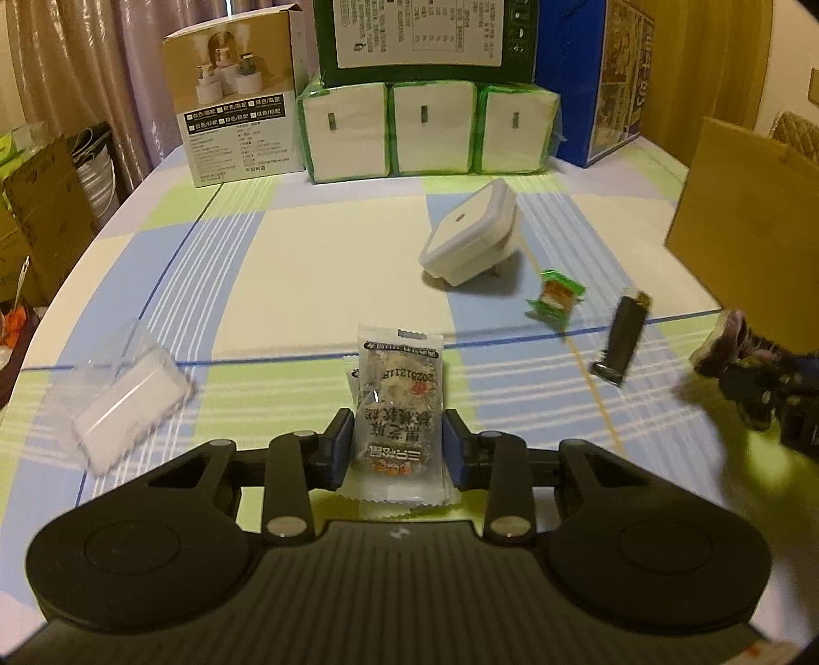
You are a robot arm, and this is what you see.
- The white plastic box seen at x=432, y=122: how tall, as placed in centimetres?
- about 9.1 cm
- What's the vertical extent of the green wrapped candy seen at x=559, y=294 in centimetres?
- about 1.5 cm
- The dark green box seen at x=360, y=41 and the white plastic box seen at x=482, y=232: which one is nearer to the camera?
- the white plastic box
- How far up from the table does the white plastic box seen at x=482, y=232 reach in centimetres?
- about 5.9 cm
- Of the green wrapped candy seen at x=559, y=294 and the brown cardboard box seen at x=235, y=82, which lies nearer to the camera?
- the green wrapped candy
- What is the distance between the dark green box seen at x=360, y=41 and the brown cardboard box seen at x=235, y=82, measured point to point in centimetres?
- about 13.0 cm
